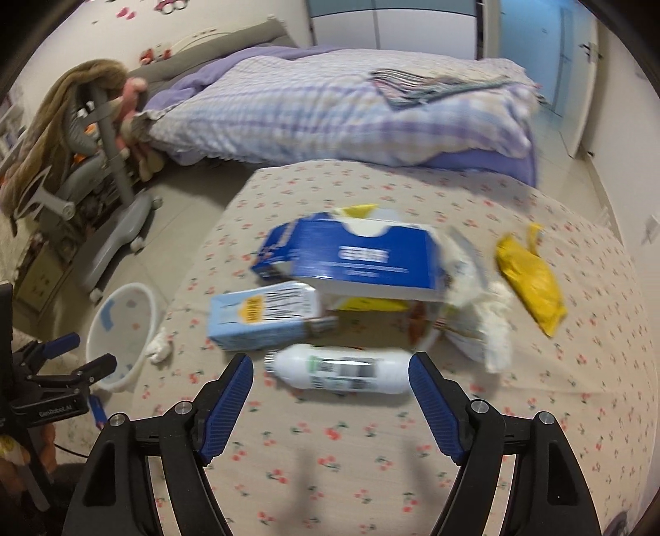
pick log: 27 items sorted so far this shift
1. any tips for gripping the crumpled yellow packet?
pinch it gently, it's soft
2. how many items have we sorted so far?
27 items
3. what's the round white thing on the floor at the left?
a trash bin
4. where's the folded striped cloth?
It's lying on top of the bed.
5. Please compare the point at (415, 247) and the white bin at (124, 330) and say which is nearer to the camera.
point at (415, 247)
